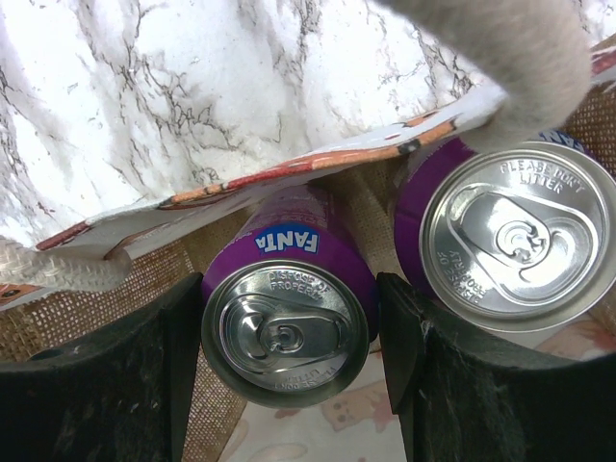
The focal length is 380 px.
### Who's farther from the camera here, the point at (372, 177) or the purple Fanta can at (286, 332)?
the point at (372, 177)

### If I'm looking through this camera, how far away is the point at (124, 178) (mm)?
248 millimetres

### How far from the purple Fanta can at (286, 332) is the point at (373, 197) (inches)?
4.9 inches

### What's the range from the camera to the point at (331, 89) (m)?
0.213 metres

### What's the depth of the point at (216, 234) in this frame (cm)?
24.4 centimetres

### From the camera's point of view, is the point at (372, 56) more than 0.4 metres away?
nope

